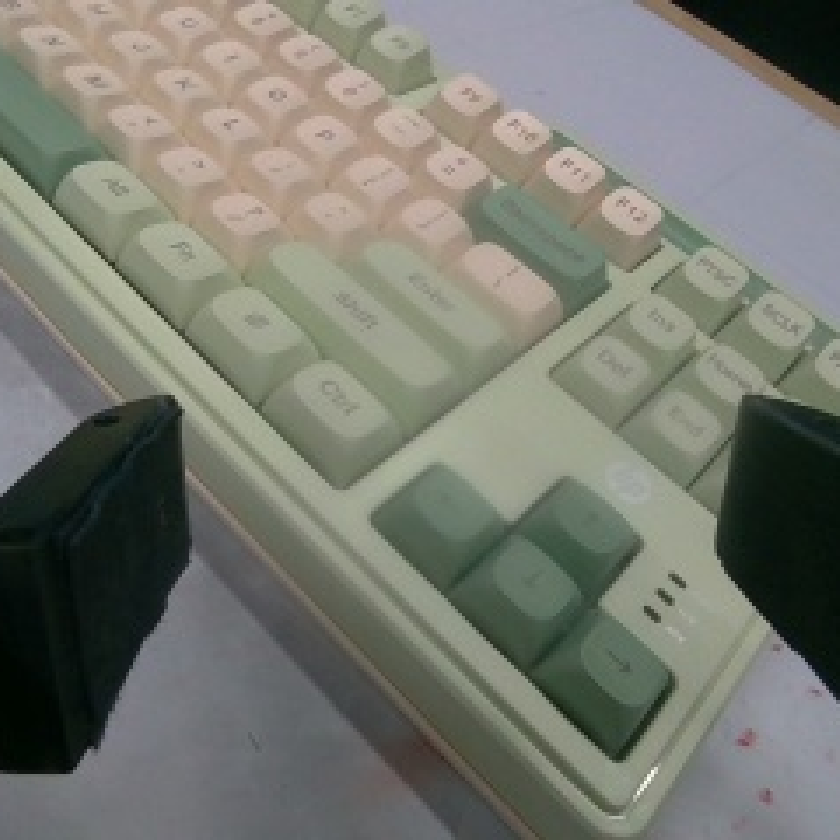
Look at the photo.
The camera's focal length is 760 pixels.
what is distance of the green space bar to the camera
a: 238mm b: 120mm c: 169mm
c
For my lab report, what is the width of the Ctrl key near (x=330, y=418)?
23mm
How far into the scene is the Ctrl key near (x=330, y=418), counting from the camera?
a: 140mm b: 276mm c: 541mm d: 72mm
a
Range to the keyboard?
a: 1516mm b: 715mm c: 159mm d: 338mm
c
